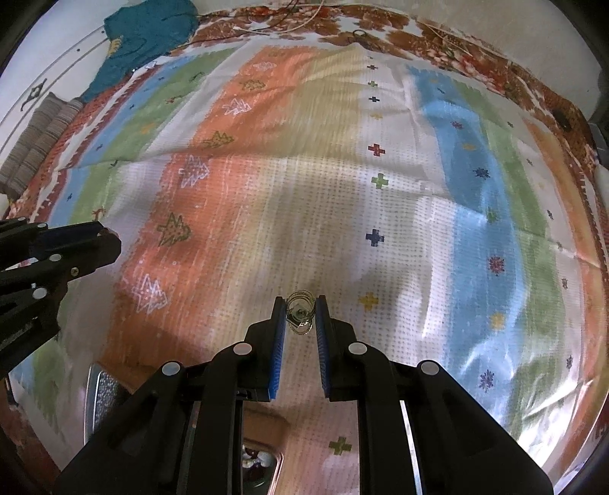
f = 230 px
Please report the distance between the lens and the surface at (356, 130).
Its depth is about 9.9 inches.

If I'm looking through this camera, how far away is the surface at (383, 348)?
Maybe 6.3 inches.

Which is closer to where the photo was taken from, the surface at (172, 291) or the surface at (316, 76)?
I'd say the surface at (172, 291).

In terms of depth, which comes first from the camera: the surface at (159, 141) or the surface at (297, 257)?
The surface at (297, 257), it seems.

